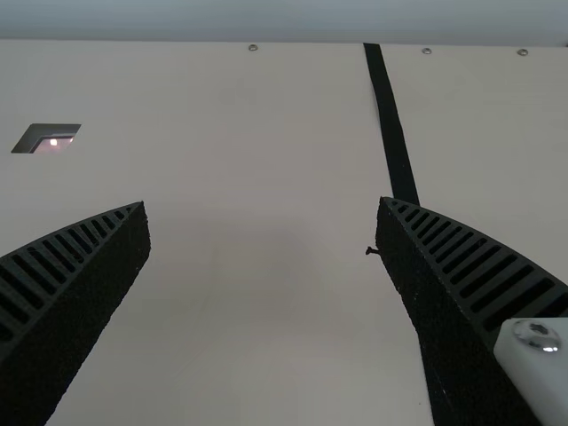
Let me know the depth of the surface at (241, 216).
33.0 centimetres.
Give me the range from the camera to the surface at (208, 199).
34.2 centimetres or so.
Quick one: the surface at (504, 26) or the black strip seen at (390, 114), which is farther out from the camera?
I think the surface at (504, 26).
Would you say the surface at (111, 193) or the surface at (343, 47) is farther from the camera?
It's the surface at (343, 47).
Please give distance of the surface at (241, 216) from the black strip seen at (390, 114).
About 22.4 centimetres, straight-line.
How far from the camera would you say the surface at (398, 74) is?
Close to 47.2 centimetres.
